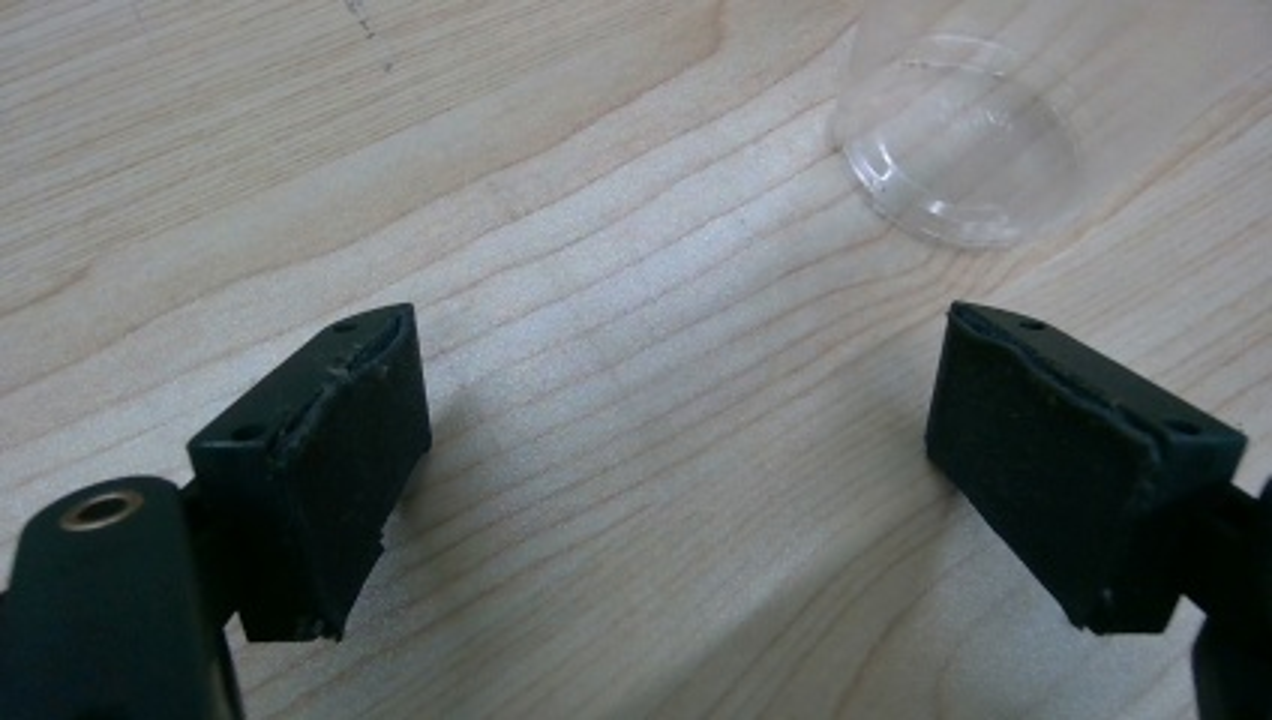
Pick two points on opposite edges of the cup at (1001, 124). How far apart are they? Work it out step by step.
Actual size ≈ 7.3 cm
Endpoints: (832, 124), (1189, 124)
Apparent size = 1189 − 832 = 357 px
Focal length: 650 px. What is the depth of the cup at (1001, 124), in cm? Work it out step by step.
Distance from the camera = focal length × actual size / apparent size = 650 × 7.3 / 357 = 13.3 cm
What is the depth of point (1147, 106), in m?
0.13
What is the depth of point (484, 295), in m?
0.11
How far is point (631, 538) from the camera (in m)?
0.10
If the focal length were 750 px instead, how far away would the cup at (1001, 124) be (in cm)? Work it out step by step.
Distance from the camera = focal length × actual size / apparent size = 750 × 7.3 / 357 = 15.3 cm
